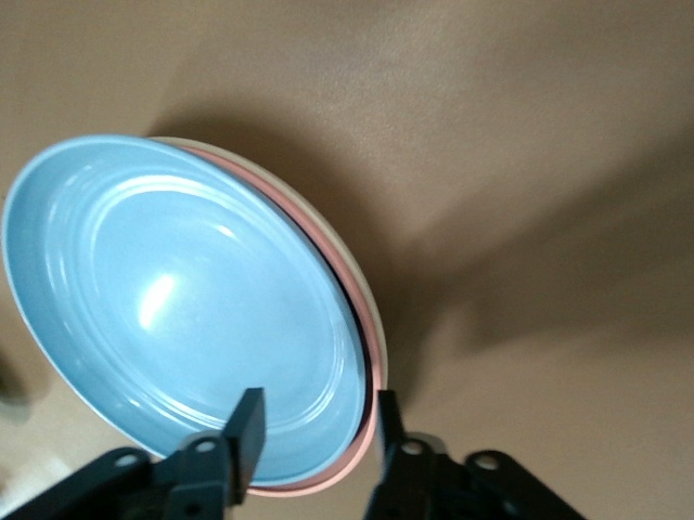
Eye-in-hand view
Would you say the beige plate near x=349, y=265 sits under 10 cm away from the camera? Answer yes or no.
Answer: No.
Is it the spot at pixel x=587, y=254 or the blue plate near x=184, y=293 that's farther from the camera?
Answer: The blue plate near x=184, y=293.
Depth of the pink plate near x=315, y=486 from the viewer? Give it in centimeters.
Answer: About 20.4 cm.
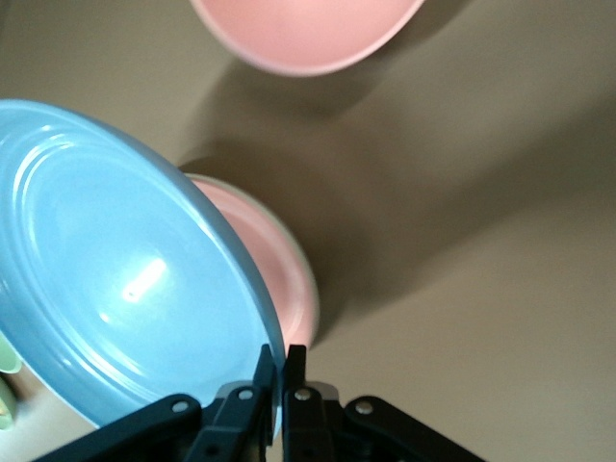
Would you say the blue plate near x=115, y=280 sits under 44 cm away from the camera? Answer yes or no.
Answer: Yes.
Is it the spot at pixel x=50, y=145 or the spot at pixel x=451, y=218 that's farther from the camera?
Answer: The spot at pixel x=451, y=218.
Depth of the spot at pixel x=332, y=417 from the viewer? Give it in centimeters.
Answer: About 11.3 cm.
